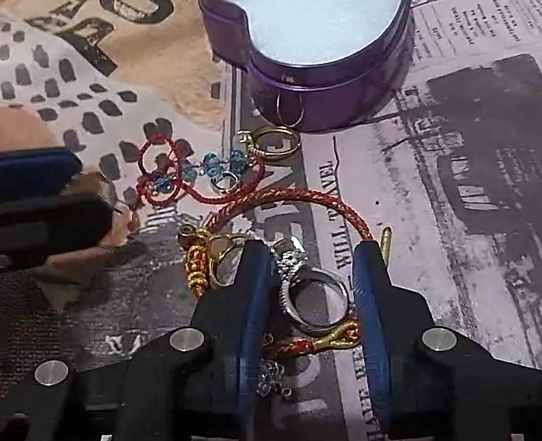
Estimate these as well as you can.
Q1. Need to know if the spot at pixel <23, 165> is further from the camera than the spot at pixel <194, 156>. Answer yes or no.
A1. no

Q2. Need to know if the spot at pixel <146, 391> is further from the camera than the spot at pixel <305, 68>. Answer yes or no.
A2. no

Q3. Need to know if the spot at pixel <291, 426> is further from the camera than the spot at pixel <530, 423>. Answer yes or no.
A3. yes

Q4. the spot at pixel <87, 332> further than 70mm from cam
Answer yes or no.
A4. yes

